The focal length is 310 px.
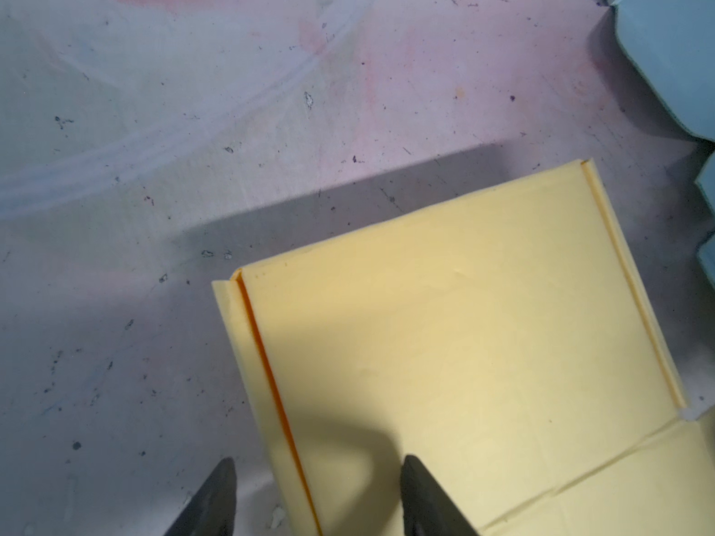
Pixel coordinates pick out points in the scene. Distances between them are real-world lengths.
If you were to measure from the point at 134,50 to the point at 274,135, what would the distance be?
76mm

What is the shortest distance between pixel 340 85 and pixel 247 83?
4.8 cm

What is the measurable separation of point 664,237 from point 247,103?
24.6cm

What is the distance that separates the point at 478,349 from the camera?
113 mm

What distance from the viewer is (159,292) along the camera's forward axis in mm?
125

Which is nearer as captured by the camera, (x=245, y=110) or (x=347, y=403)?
(x=347, y=403)

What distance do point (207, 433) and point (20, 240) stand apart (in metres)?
0.111

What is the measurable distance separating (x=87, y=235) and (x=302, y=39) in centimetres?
14.0

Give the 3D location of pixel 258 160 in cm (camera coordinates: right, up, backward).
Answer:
(-5.0, 4.9, -14.9)

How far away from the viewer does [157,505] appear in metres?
0.108

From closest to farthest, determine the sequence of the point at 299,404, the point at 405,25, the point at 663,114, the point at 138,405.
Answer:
the point at 299,404
the point at 138,405
the point at 405,25
the point at 663,114

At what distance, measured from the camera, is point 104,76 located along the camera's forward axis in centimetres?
13.7

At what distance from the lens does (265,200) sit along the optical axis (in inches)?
5.76

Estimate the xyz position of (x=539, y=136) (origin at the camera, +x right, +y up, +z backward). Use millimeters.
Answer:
(101, 69, -199)

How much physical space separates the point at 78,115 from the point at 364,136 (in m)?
0.136

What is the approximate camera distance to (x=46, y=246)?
11.6 cm

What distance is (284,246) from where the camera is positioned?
0.144 m

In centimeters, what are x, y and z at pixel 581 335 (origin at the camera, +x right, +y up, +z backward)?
(8.3, -2.4, -12.7)

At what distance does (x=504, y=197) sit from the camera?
13.0cm

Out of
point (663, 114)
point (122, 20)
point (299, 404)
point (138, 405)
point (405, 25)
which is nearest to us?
point (299, 404)

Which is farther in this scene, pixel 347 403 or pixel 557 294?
pixel 557 294

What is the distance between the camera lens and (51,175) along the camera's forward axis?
0.122 m

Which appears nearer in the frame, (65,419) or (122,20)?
(65,419)
